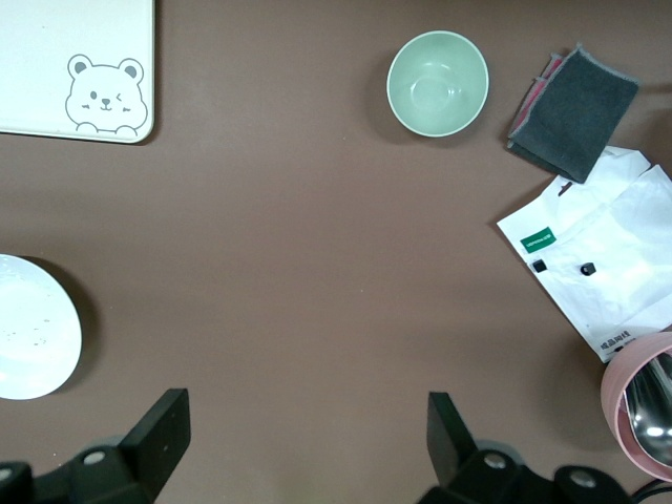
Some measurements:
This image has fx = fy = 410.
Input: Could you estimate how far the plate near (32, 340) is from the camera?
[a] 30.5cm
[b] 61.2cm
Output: b
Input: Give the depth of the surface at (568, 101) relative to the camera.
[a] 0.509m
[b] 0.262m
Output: a
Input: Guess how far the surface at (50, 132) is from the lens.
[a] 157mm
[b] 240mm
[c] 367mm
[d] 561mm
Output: d
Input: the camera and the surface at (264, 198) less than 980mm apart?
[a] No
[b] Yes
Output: b
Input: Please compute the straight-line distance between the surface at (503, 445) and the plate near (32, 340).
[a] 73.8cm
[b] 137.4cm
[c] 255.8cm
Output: a
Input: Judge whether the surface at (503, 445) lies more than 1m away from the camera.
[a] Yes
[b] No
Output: b
